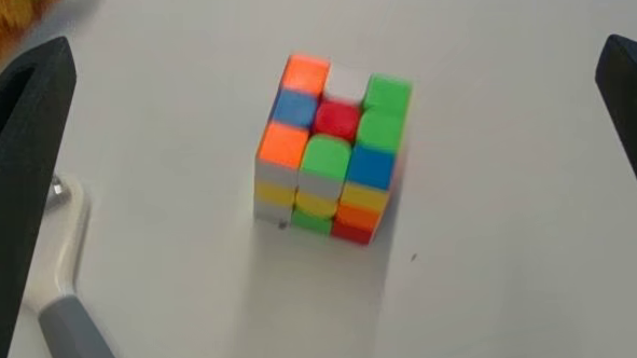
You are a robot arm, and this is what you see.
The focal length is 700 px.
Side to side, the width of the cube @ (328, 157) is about 5.6 cm.
